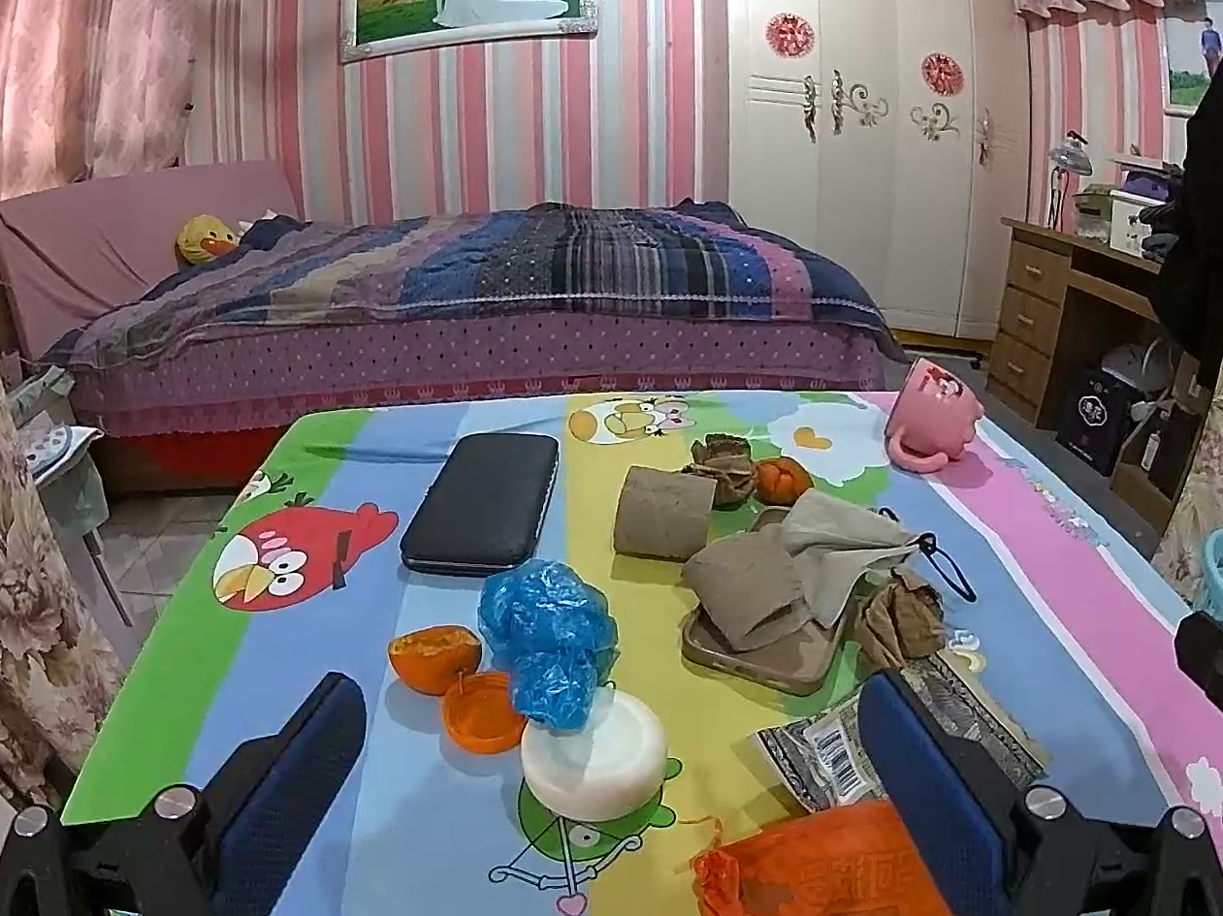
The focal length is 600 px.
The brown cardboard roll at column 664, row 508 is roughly two inches across.
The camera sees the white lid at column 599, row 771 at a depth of nine inches.
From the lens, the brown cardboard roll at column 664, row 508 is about fourteen inches away.
